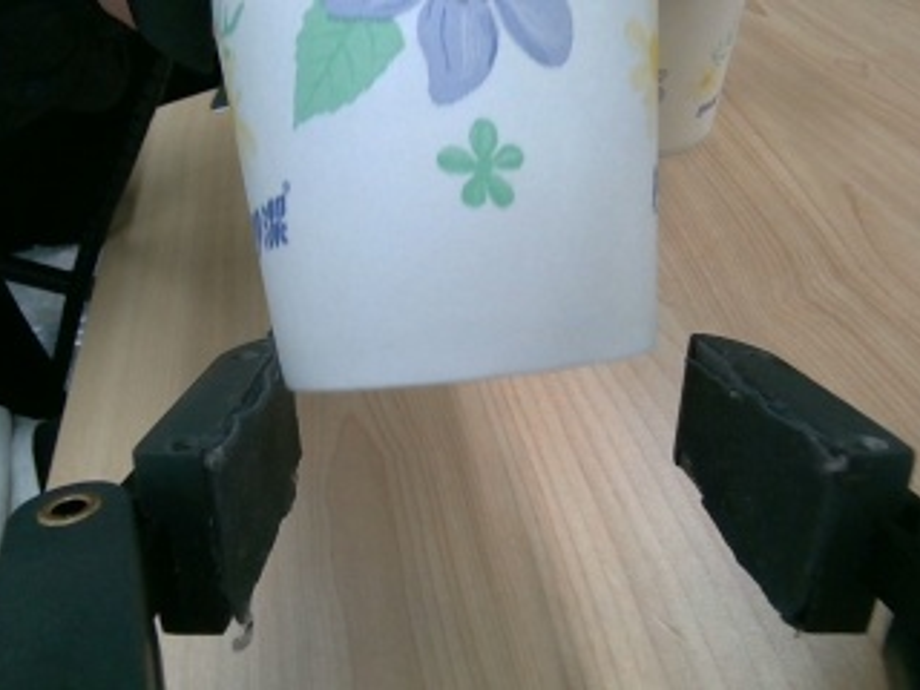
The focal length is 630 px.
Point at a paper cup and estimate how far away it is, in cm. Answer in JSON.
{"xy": [447, 122], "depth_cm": 6.8}
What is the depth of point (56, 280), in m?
1.193
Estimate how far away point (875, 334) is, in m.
0.216
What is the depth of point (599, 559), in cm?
18.7
